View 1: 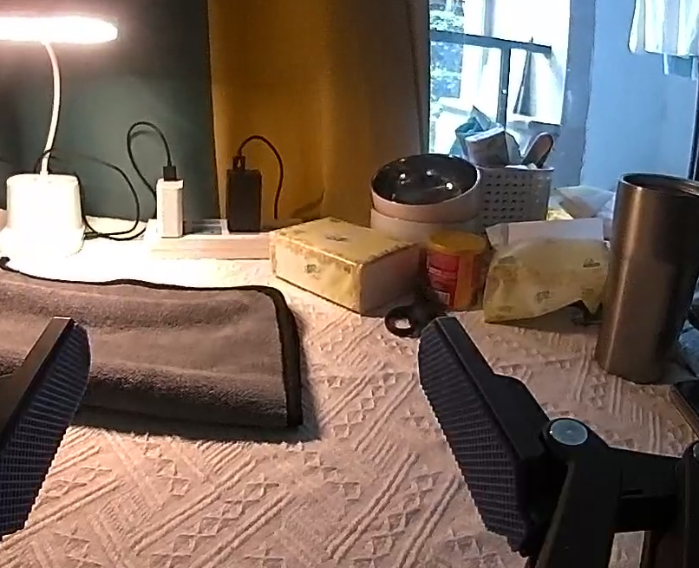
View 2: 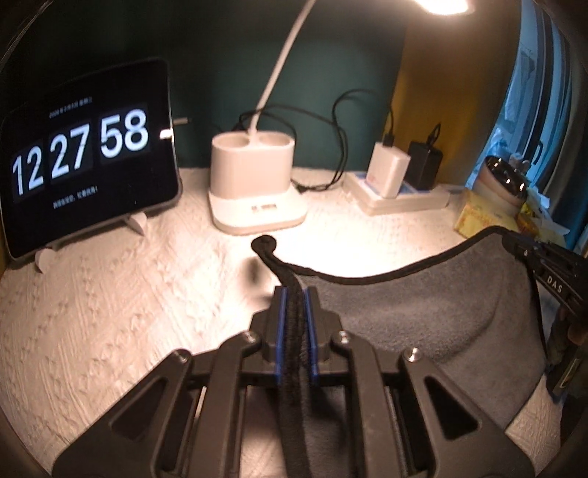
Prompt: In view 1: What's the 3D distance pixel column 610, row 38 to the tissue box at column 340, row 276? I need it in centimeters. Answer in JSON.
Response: {"value_cm": 221.1}

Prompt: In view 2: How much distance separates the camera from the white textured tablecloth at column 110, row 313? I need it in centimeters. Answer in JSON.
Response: {"value_cm": 12.6}

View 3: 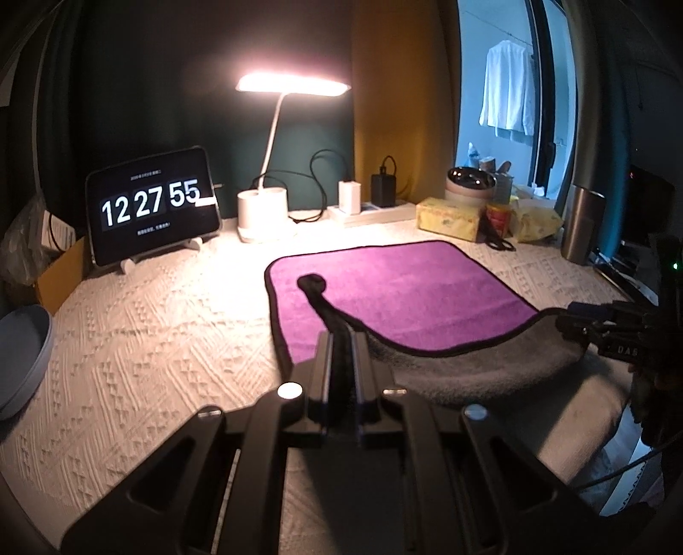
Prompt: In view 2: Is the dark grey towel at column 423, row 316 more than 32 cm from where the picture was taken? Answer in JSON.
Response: {"value": false}

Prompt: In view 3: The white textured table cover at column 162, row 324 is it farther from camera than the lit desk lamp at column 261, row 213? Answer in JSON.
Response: {"value": false}

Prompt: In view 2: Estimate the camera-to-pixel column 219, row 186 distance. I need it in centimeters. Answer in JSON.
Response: {"value_cm": 22.8}

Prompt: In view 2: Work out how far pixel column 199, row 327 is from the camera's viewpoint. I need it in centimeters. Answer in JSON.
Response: {"value_cm": 13.9}

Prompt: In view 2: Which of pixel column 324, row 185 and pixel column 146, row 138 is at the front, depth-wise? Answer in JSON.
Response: {"value": "pixel column 146, row 138"}

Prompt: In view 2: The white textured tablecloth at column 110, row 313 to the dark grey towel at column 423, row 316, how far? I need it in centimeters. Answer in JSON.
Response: {"value_cm": 23.4}

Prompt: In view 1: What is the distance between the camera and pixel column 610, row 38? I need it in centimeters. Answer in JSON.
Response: {"value_cm": 202.5}

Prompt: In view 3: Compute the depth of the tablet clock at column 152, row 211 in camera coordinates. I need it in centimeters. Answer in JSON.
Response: {"value_cm": 35.8}

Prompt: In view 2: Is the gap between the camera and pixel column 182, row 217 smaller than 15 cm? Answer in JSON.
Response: {"value": false}

